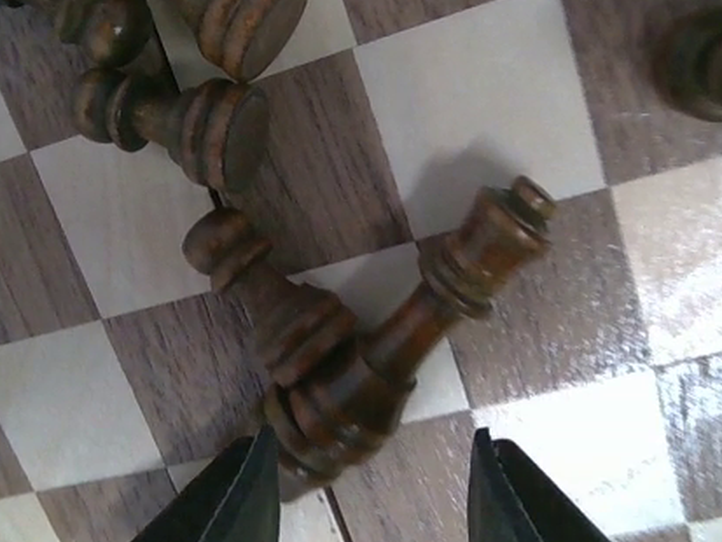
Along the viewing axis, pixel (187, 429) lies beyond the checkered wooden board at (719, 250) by 25 millimetres.
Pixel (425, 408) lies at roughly 117 millimetres from the camera.
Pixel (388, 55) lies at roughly 98 millimetres from the camera.
